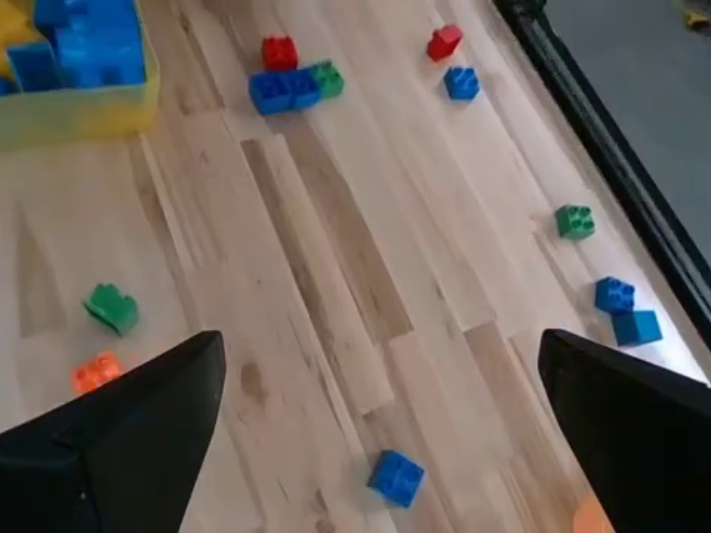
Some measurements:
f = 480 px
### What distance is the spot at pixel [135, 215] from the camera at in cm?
roughly 40.8 cm

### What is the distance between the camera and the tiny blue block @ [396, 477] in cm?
roughly 36.9 cm

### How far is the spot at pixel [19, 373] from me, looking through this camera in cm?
roughly 33.8 cm

